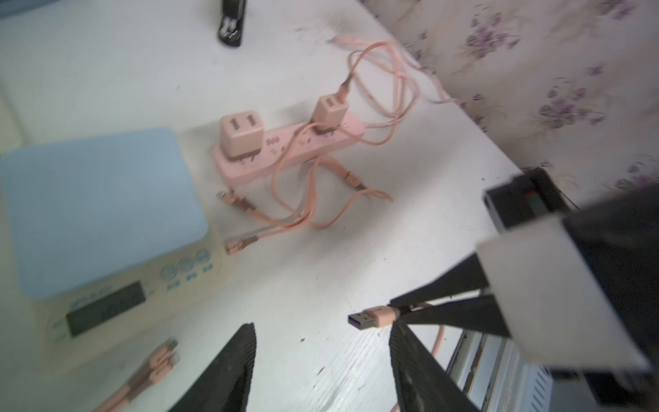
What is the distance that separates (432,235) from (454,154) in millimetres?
209

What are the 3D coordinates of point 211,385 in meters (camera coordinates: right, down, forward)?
(-0.031, 0.047, 0.064)

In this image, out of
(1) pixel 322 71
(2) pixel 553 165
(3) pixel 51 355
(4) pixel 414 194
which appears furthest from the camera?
(2) pixel 553 165

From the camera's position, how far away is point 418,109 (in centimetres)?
50.5

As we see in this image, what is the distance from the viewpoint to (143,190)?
215 mm

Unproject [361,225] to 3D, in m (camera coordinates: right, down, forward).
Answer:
(0.050, 0.030, 0.326)

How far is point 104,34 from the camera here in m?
0.305

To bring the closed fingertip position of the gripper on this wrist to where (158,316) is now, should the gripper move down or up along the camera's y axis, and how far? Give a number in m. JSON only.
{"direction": "down", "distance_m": 0.039}

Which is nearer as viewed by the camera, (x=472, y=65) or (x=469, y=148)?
(x=469, y=148)

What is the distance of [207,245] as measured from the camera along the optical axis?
227 millimetres

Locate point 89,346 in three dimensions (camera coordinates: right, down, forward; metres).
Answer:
(-0.176, 0.100, 0.172)

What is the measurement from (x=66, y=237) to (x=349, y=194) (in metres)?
0.290

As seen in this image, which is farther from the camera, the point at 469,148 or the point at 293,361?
the point at 469,148

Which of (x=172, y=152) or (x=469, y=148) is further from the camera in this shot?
(x=469, y=148)

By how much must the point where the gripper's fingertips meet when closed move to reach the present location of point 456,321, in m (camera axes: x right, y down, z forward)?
(0.073, 0.011, 0.034)

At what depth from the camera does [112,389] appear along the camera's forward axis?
17.9cm

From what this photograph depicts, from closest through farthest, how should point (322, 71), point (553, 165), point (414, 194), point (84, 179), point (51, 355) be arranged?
point (51, 355) < point (84, 179) < point (414, 194) < point (322, 71) < point (553, 165)

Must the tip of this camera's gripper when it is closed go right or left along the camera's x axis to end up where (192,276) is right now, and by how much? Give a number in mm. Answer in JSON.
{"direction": "left", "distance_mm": 122}

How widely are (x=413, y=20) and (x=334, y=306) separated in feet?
2.375

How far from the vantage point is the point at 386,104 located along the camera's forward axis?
470 mm

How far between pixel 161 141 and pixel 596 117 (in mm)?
799

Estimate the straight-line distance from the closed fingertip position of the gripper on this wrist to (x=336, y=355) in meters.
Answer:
0.182

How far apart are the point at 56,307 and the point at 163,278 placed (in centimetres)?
6.7

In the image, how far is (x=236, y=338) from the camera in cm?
8.3

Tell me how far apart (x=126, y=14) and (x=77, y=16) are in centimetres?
5.4

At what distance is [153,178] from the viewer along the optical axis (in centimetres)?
22.2

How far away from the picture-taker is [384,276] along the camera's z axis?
1.004 ft
